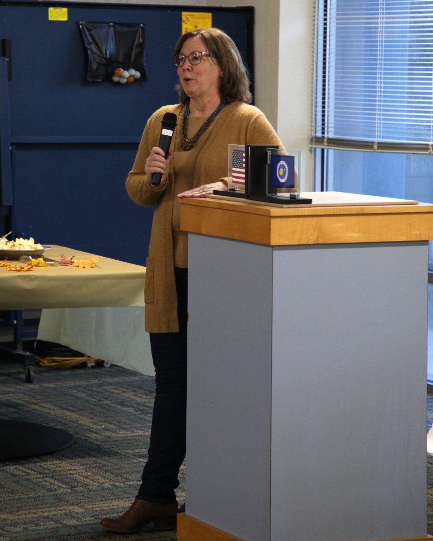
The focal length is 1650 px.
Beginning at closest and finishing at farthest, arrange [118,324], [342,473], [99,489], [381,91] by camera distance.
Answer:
[342,473], [99,489], [118,324], [381,91]

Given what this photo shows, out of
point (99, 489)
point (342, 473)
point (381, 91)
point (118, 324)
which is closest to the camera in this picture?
point (342, 473)

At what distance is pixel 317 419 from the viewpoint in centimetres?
370

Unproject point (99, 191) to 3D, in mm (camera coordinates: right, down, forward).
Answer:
(-687, -465, 9737)

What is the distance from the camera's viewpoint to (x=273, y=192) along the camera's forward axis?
3.75m

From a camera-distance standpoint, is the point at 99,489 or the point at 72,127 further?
the point at 72,127

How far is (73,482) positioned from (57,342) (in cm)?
223

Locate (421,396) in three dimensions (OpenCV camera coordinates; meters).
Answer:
(0.48, 0.29, 3.88)

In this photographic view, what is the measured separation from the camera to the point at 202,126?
476 cm

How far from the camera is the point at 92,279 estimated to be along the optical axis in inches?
232

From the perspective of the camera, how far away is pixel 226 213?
3880 mm

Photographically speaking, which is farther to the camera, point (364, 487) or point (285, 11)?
point (285, 11)

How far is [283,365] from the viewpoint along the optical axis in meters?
3.63

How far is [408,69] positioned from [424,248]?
4756 millimetres

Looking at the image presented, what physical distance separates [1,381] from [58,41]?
195 cm

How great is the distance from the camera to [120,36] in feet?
31.3

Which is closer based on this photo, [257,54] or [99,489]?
[99,489]

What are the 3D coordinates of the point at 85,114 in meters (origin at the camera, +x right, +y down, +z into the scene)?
(-0.76, -0.90, 9.58)

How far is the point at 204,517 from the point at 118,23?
229 inches

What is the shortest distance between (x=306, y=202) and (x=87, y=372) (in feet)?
19.6

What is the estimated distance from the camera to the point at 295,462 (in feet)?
12.0

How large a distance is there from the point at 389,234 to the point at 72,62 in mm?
5914

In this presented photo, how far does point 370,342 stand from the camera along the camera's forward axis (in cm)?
377
